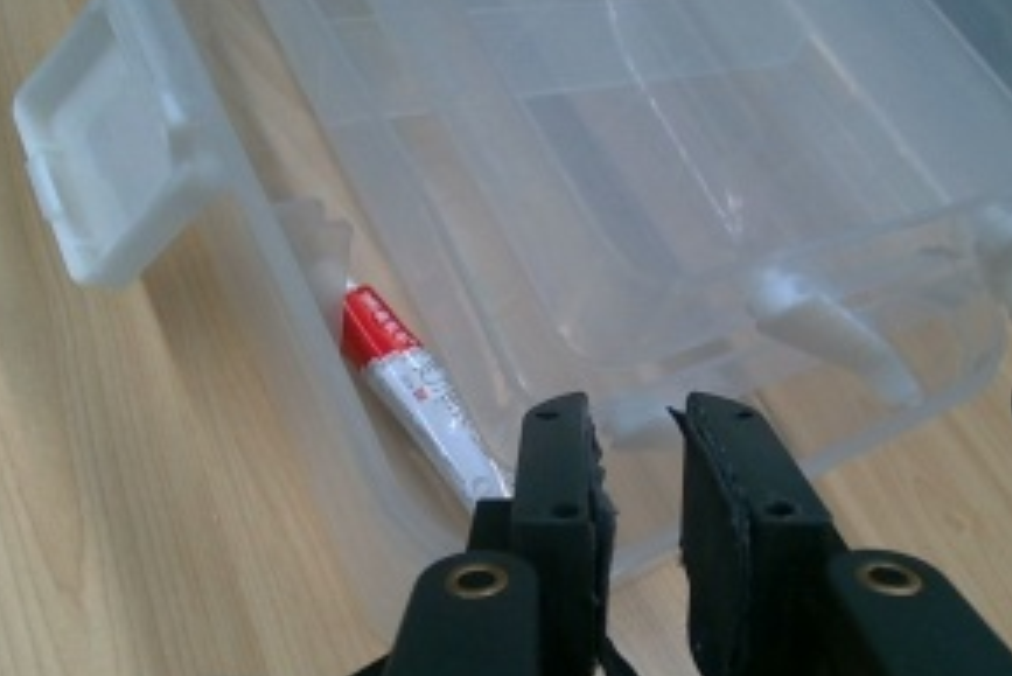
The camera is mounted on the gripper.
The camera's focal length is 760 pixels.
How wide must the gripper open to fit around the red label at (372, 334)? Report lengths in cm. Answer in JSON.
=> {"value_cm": 2.0}
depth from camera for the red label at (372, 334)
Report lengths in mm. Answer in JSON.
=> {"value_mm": 247}
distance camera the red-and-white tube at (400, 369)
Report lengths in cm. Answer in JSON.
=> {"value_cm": 24.3}
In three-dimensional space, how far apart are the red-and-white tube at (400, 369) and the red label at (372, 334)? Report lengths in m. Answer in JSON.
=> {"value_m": 0.016}
